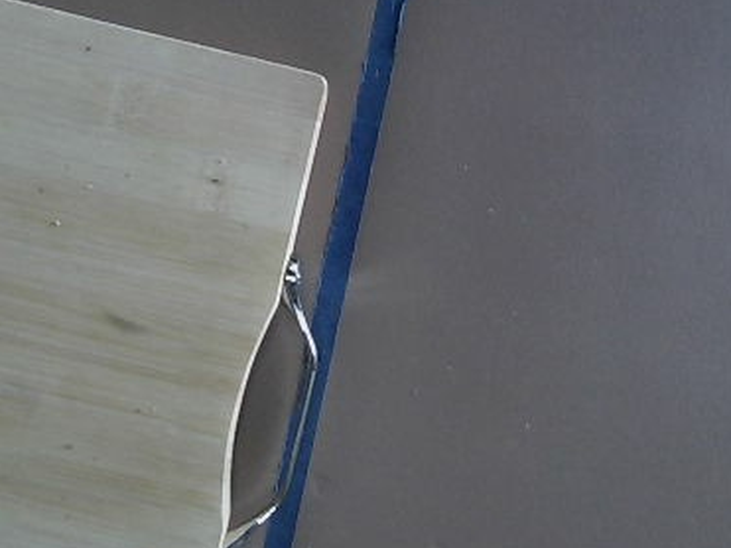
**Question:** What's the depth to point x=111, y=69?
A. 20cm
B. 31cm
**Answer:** B

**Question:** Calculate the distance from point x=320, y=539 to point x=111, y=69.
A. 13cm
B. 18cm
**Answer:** B

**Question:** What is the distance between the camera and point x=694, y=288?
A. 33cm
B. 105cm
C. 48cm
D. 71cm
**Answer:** A

